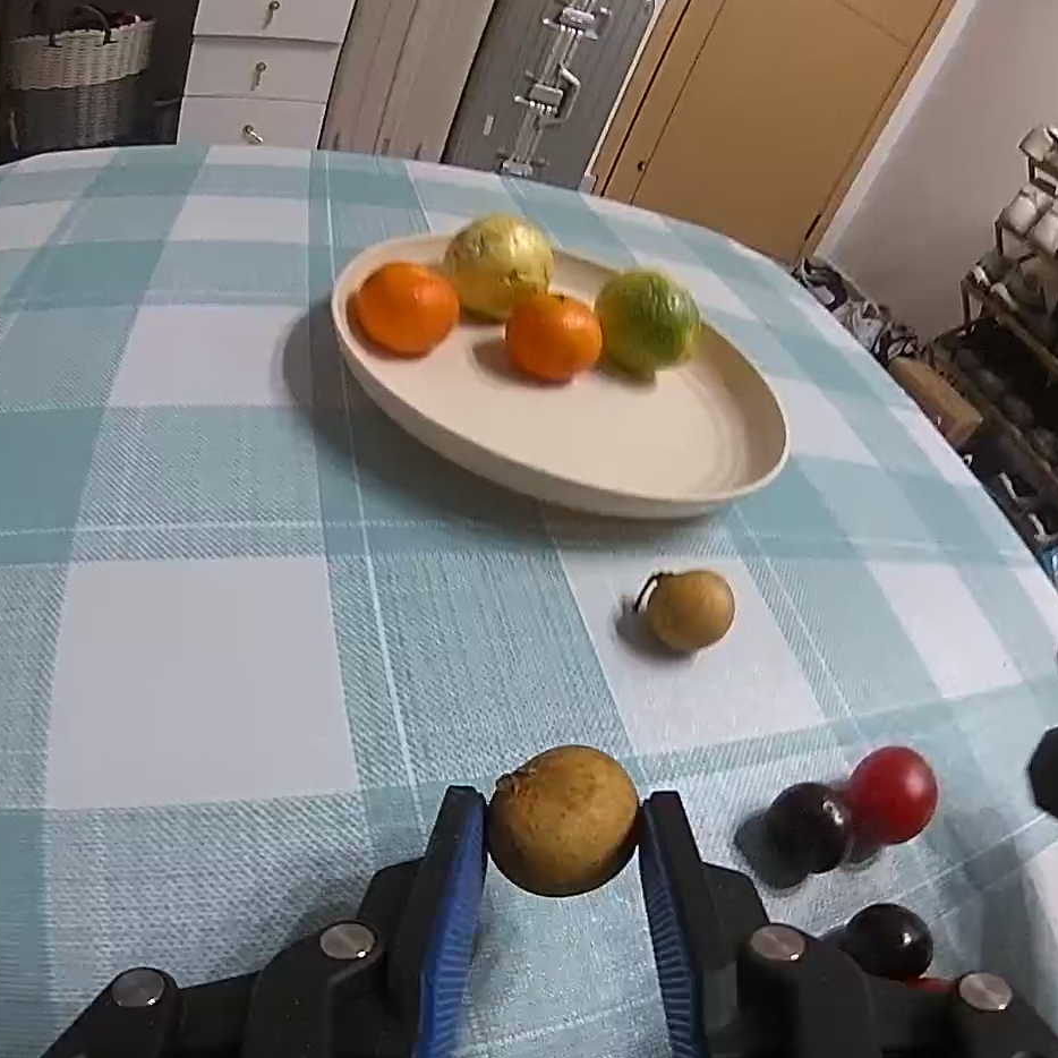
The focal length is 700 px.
Which way, closer to the camera or farther from it, must the brown round fruit near (x=565, y=834) be carried to arrive at the yellow fruit near (x=500, y=265)?
=> Farther.
How far should the brown round fruit near (x=565, y=834) move left/right, up/down and forward/back, in the camera's frame, to reach where the cream plate near (x=639, y=441) is? Give it in m. Round it.
=> Right by 0.03 m, then up by 0.11 m, then forward by 0.16 m.
Using the wrist camera's axes, express the position of the green citrus near (x=647, y=322) relative to the yellow fruit near (x=500, y=265) as left/right, up/down and forward/back distances. Give it in m. Round it.
=> Right by 0.06 m, then down by 0.02 m, then forward by 0.01 m.
Is the brown round fruit near (x=565, y=834) too wide for the fingers, given they open to 0.01 m? Answer yes or no.
=> Yes.
